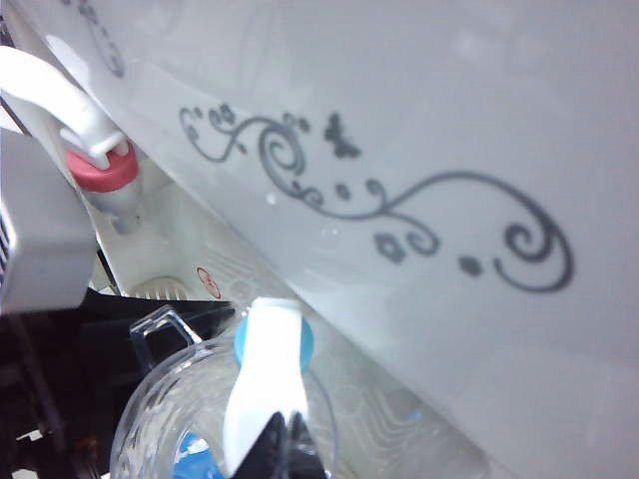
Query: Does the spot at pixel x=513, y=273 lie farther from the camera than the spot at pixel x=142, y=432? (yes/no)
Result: No
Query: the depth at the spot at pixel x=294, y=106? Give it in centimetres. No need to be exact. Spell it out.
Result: Seven centimetres
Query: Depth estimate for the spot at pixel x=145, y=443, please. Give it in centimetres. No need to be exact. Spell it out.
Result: Eighteen centimetres
